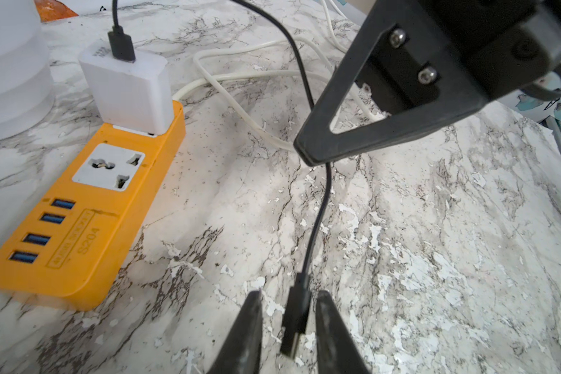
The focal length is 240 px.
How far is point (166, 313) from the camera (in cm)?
15.5
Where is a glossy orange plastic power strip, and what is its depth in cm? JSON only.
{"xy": [93, 227], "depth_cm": 14.6}
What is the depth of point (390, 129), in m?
0.102
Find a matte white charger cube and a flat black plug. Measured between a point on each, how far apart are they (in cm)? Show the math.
Matte white charger cube: pixel (131, 92), depth ~ 17.0 cm
Flat black plug: pixel (297, 311), depth ~ 9.0 cm
Gap across the image ~ 14.9 cm
Depth gap = 17.0 - 9.0 = 8.0 cm
Total distance = sqrt(gap across the image**2 + depth gap**2) = sqrt(14.9**2 + 8.0**2) = 16.9 cm
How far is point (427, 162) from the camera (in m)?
0.322
